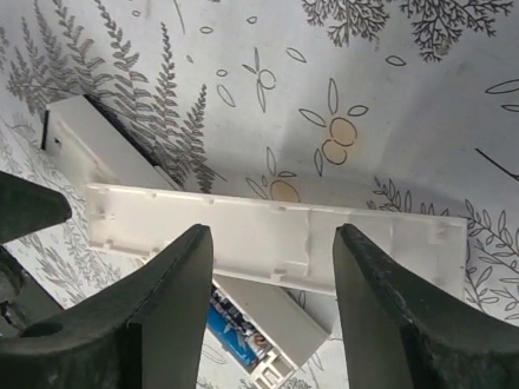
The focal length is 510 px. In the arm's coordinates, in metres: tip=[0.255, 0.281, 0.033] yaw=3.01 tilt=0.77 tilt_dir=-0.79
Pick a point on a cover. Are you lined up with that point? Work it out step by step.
Cover: pixel (276, 237)
Going straight down, the gripper lands at: (322, 200)
Error right in the picture ≈ -0.012 m
Error up in the picture ≈ -0.014 m
Picture right, in the arm's axes = (cos(yaw), sin(yaw)) = (cos(3.01), sin(3.01)) = (-0.991, 0.131)
Picture up, in the arm's axes = (-sin(yaw), cos(yaw)) = (-0.131, -0.991)
Move = error right × picture right + error up × picture up = -0.012 × (-0.991, 0.131) + (-0.014) × (-0.131, -0.991) = (0.014, 0.012) m
Target = tip + move = (0.255, 0.281) + (0.014, 0.012) = (0.269, 0.293) m
Length of the move = √(0.014² + 0.012²) = 0.018 m
Lined up (within 0.02 m)? 0.018 < 0.02, so yes
